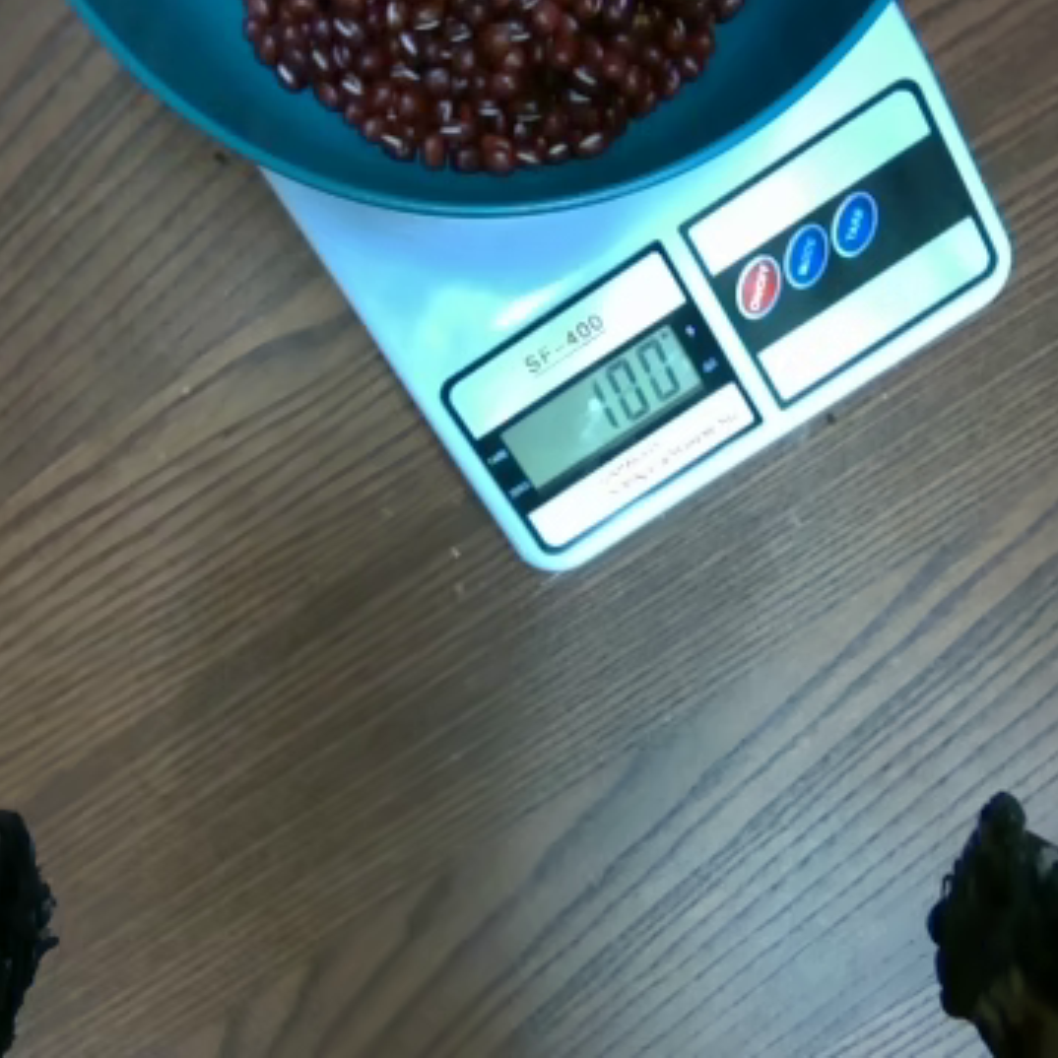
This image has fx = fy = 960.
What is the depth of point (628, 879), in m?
0.296
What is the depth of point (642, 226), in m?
0.242
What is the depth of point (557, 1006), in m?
0.303
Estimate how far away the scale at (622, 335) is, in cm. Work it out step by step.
Actual span ≈ 15.2 cm
Edge pixels: (405, 383), (926, 61)
Apparent span = √((926 − 405)² + (383 − 61)²) = 612 px
Distance from the camera = focal length × actual span ÷ apparent span = 960 × 15.2 ÷ 612 = 23.8 cm
